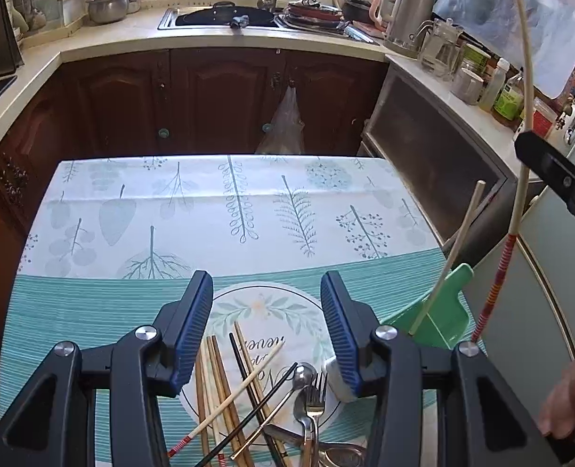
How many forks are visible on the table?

One fork.

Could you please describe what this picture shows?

The picture shows black gripper fingers above a table with a leaf-patterned covering, on which chopsticks and metal cutlery lie beside a green and white container, with kitchen cabinets and a cluttered countertop behind.

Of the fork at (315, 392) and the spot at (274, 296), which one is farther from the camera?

The spot at (274, 296)

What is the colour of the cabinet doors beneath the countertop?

The cabinet doors are dark reddish-brown.

